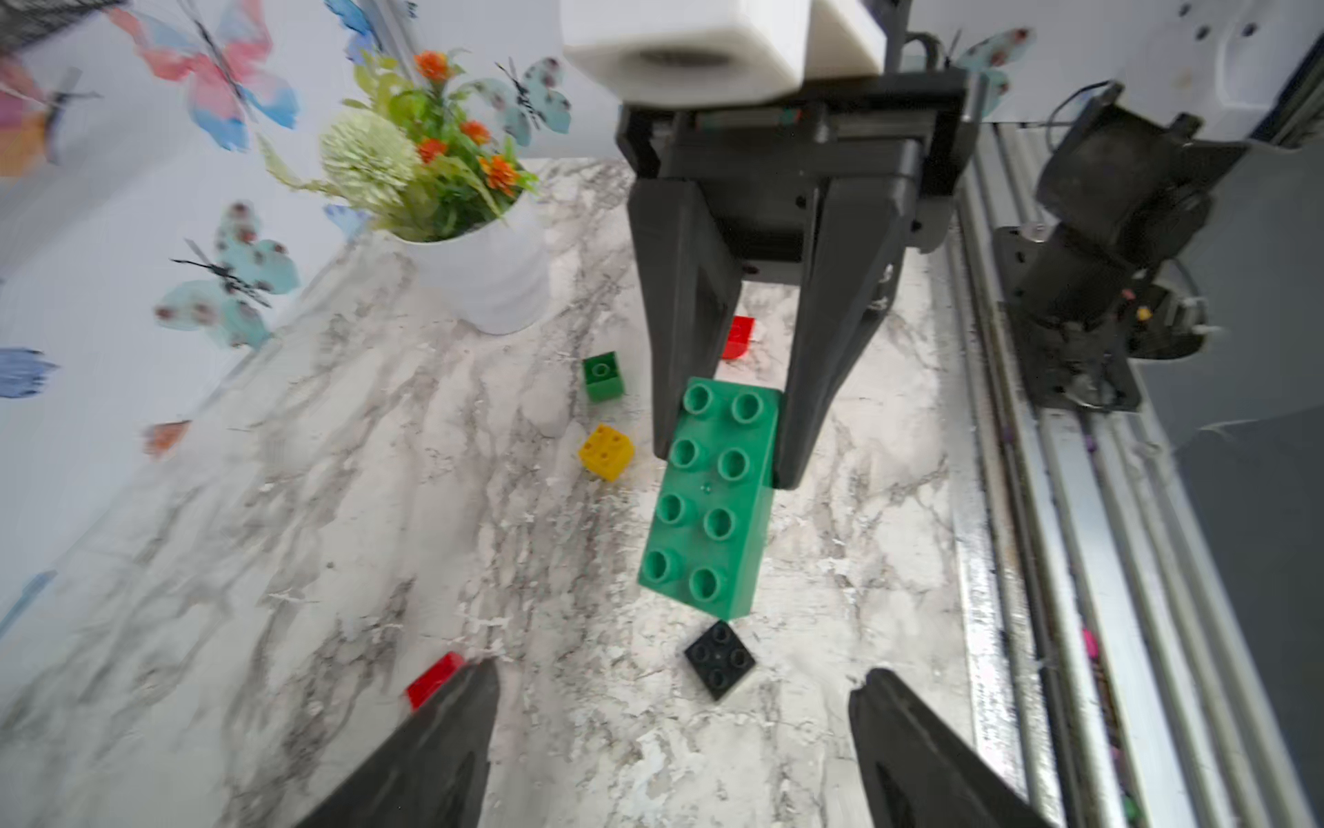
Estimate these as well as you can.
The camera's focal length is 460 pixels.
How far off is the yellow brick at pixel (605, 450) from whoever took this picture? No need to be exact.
356 millimetres
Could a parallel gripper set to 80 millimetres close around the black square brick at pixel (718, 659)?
Yes
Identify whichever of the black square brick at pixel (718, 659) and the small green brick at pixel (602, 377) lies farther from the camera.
The small green brick
